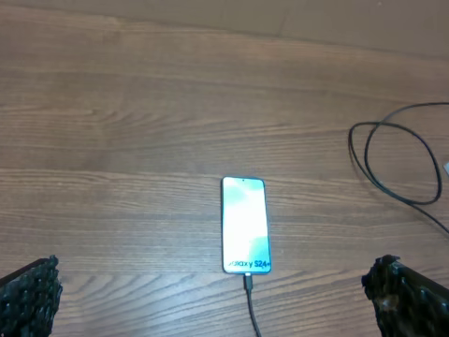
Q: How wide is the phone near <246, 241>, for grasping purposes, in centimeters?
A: 7.7cm
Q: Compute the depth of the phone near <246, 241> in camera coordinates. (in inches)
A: 18.9in
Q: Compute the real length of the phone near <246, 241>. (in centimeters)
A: 15.8cm
